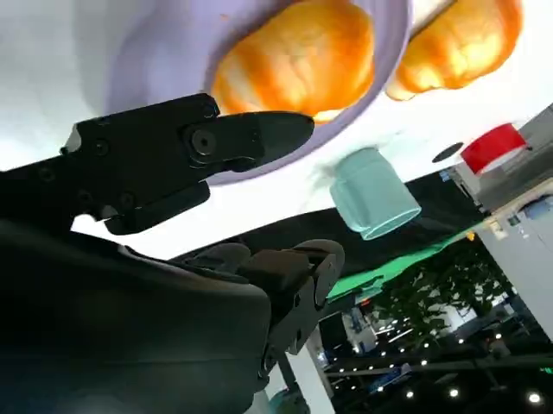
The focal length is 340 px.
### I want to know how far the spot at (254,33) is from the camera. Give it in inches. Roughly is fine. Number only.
7

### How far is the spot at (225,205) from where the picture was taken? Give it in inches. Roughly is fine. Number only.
16

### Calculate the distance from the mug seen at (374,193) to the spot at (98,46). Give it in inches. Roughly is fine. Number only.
12

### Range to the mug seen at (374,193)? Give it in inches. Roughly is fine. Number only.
16

